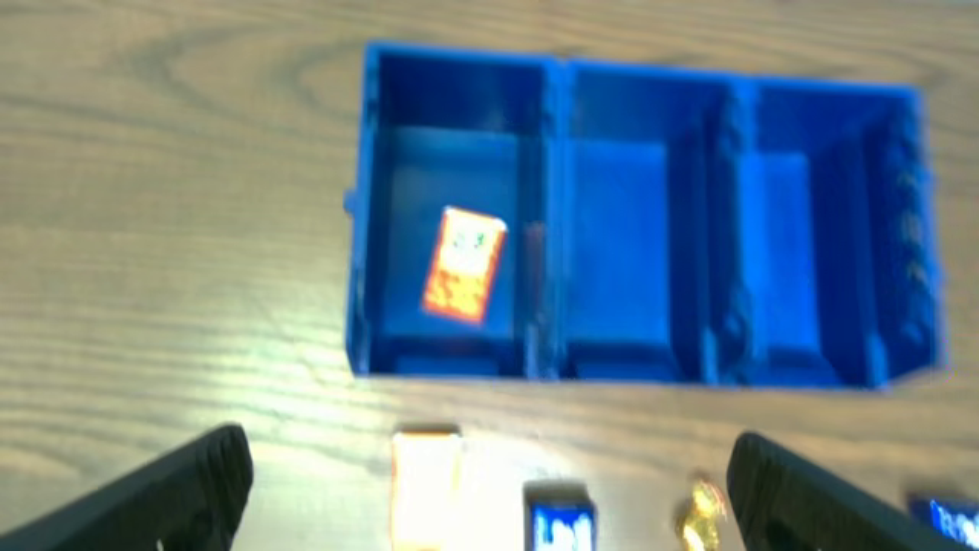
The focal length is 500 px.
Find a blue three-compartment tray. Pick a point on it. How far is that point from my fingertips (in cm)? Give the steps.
Where the fingertips would meet: at (480, 460), depth ≈ 9.6 cm
Blue three-compartment tray: at (728, 267), depth ≈ 25.7 cm
Ahead = object depth − fingertip depth = 25.7 − 9.6 = 16.1 cm
Right of the fingertips ≈ 13.0 cm
Down from the fingertips ≈ -4.1 cm
Distance = √(ahead² + right² + down²) = √(16.1² + 13.0² + (-4.1)²) = 21.1 cm
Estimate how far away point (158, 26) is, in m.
0.324
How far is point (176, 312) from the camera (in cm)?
29.7
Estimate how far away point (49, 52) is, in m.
0.315
